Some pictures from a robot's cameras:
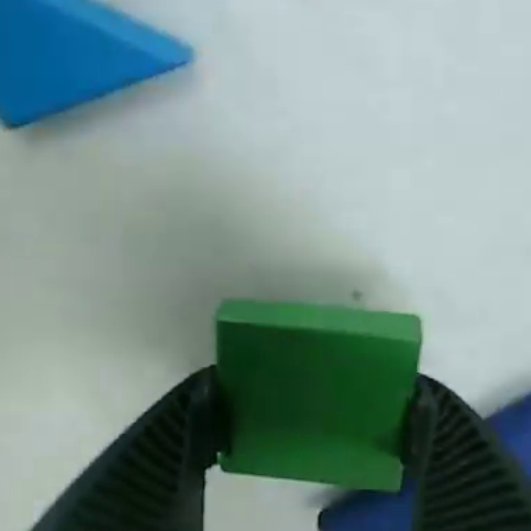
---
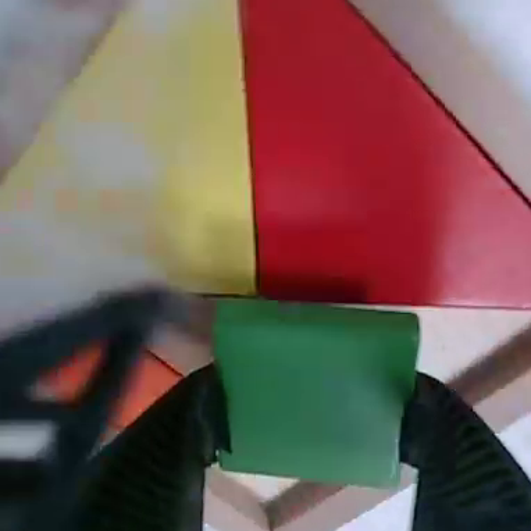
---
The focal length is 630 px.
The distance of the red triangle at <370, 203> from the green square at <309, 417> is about 4 cm.
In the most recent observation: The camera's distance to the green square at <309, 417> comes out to 11 cm.
